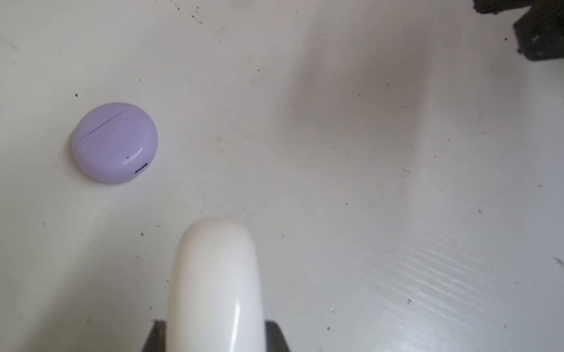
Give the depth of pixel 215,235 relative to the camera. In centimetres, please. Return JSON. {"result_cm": 8.8}
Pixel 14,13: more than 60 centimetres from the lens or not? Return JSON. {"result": false}
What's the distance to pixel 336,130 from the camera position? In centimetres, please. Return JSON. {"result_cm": 24.9}
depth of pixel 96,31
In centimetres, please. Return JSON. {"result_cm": 25.0}
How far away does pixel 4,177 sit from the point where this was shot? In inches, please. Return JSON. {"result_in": 7.1}
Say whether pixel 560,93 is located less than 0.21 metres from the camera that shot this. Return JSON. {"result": false}
